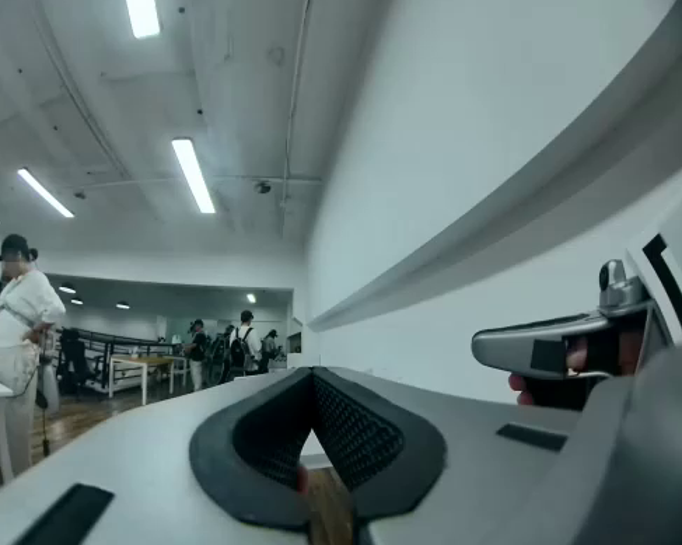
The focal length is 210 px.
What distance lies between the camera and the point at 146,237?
2.909 meters

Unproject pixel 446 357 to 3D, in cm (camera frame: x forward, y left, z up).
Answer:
(80.2, -42.8, -34.3)

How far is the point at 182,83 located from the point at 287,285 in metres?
3.072

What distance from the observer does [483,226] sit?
64.3cm

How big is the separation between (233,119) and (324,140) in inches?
37.64

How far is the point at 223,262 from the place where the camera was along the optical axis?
3.267m

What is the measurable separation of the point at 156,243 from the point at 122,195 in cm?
105.1

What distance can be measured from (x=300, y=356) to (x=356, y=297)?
1761 mm

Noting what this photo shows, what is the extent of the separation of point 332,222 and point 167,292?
5.160 m

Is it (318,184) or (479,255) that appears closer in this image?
(479,255)

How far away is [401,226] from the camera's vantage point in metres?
0.883

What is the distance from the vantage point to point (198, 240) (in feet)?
10.621

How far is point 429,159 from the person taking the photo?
0.695m

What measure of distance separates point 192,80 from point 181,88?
15.8 centimetres

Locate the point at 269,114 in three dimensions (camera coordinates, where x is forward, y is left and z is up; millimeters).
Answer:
(1675, 652, 1547)

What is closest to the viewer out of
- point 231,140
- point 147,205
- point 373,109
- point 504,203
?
point 504,203

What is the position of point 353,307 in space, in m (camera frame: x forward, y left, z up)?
(1.796, -0.109, -0.297)

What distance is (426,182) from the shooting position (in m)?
0.720

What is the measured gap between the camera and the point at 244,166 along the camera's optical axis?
2.237 metres

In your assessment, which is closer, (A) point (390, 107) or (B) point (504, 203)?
(B) point (504, 203)

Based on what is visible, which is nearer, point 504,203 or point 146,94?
point 504,203

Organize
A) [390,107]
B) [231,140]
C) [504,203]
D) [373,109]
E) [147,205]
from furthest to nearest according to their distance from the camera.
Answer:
[147,205]
[231,140]
[373,109]
[390,107]
[504,203]

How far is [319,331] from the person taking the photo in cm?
297.6
